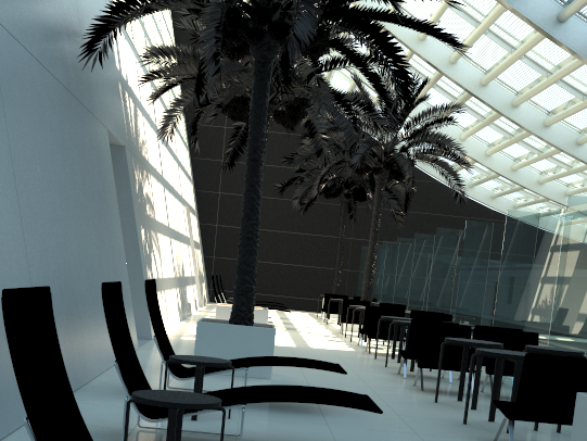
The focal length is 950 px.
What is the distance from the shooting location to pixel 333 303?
29813 millimetres

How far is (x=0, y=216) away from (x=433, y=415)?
4981mm

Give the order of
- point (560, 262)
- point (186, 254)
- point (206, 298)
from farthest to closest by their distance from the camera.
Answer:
point (206, 298), point (186, 254), point (560, 262)

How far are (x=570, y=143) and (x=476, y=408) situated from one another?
15.4 metres

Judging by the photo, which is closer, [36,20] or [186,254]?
[36,20]

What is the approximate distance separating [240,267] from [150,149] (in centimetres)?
899

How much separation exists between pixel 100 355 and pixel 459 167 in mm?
25621

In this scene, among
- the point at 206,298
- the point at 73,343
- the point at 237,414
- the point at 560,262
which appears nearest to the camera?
the point at 237,414

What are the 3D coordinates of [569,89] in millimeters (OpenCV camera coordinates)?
(6101, -2819, 21979)

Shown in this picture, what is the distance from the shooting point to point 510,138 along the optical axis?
92.0 feet

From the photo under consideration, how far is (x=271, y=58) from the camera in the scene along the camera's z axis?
41.4ft

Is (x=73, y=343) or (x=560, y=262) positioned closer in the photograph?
(x=73, y=343)

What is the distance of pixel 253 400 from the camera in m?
6.57

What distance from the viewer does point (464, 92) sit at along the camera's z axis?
27.8 m

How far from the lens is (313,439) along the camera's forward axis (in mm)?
7662

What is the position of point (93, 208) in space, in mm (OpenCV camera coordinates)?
(-2494, -146, 11984)

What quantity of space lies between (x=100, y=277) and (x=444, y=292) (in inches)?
414

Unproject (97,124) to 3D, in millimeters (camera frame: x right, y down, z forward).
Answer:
(-2699, -1288, 13381)

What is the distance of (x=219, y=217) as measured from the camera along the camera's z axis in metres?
37.1

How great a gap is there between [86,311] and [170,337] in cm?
696

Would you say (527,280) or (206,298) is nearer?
(527,280)

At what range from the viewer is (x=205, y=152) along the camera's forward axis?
122 feet

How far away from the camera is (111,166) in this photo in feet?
46.5
